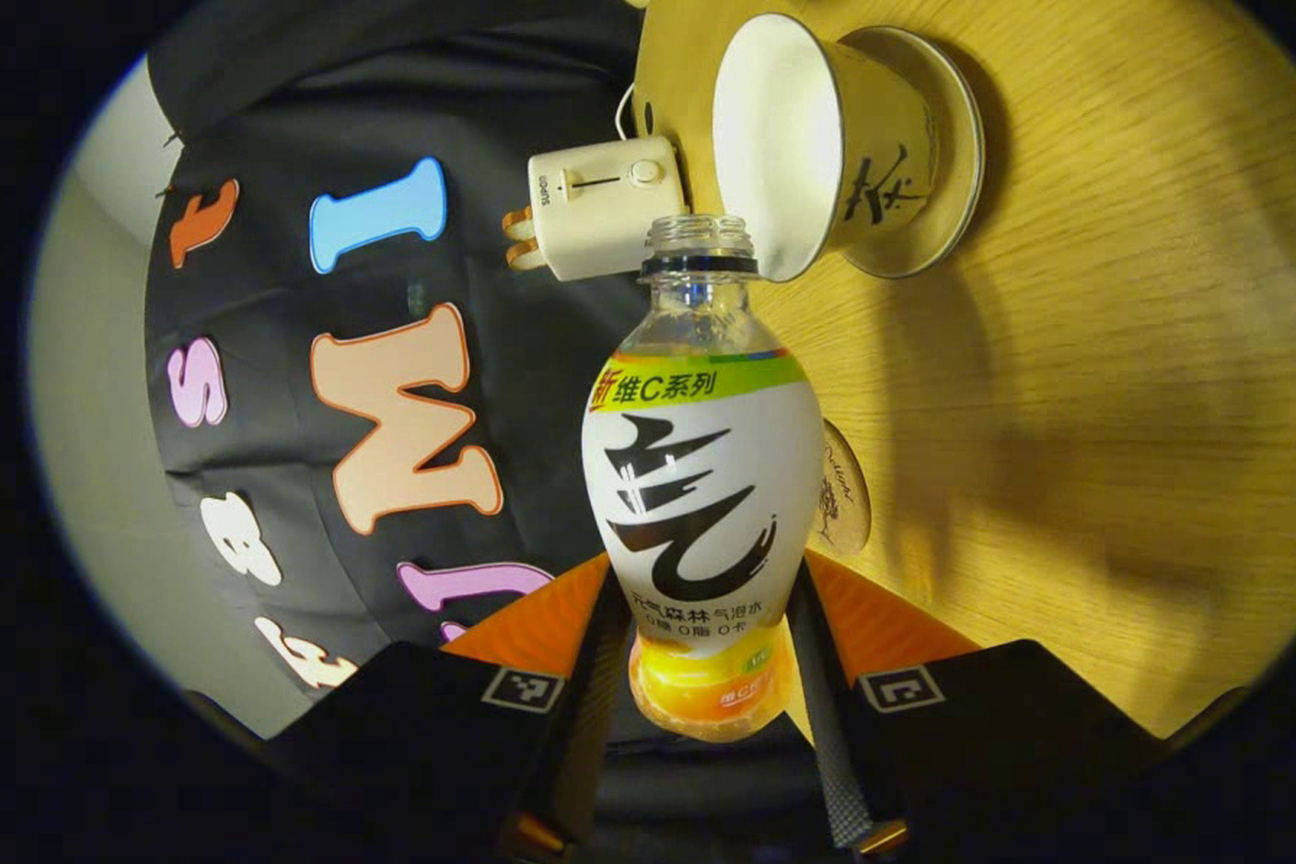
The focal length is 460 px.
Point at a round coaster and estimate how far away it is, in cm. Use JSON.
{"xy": [843, 520], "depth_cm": 26.0}
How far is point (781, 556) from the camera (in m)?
0.097
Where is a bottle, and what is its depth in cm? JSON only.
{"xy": [701, 418], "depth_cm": 8.7}
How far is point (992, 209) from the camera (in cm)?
11.5
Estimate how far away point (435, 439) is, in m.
0.614
